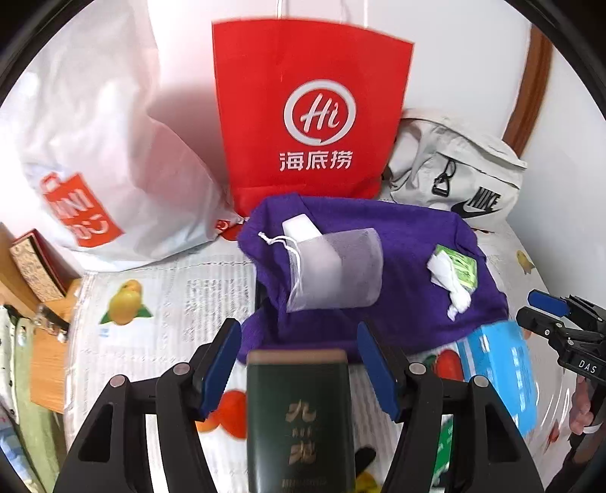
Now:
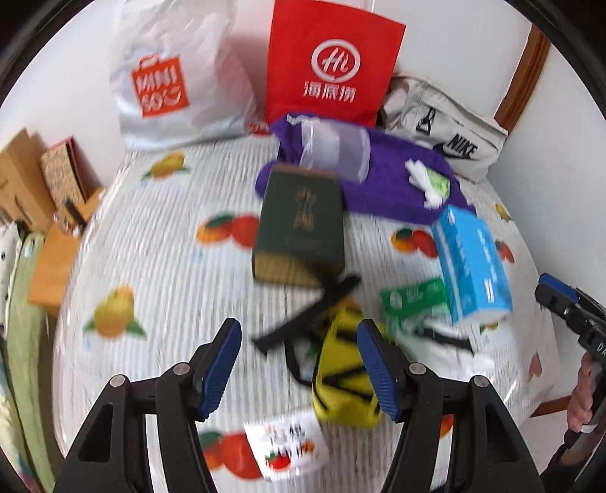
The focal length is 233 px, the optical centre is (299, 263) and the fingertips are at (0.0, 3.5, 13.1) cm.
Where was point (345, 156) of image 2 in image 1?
[349, 279]
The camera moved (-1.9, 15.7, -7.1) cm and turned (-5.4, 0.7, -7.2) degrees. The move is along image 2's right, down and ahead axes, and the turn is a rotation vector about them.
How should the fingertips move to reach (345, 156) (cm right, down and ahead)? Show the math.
Match in image 1: (349, 279)
Lens distortion: too large to triangulate
Depth ≈ 30.8 cm
Right of the camera ≈ 6.6 cm
Down from the camera ≈ -15.5 cm
From the fingertips = (right, down, depth) - fingertips = (6.6, -15.5, 30.8) - (0.0, 3.5, 13.1) = (6.6, -19.0, 17.7) cm
Would the fingertips close on that exact spot? no
